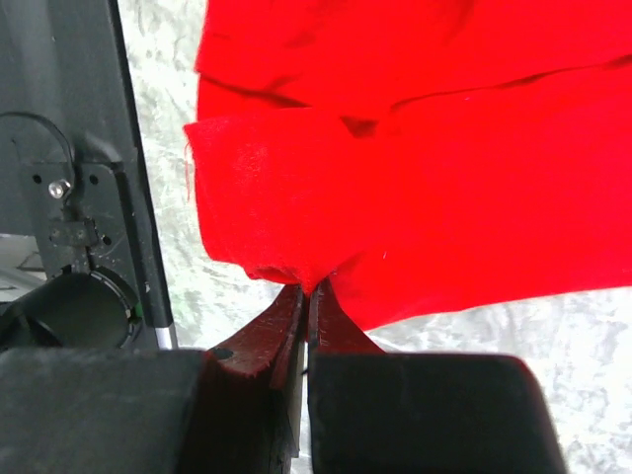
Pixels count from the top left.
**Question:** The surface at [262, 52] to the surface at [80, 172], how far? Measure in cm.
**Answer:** 14.2 centimeters

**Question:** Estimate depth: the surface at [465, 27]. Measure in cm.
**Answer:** 17.4 centimeters

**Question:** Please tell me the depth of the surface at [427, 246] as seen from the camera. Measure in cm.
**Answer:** 19.7 centimeters

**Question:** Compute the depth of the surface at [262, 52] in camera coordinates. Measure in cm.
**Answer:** 18.4 centimeters

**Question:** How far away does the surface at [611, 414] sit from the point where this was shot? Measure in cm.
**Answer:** 24.7 centimeters

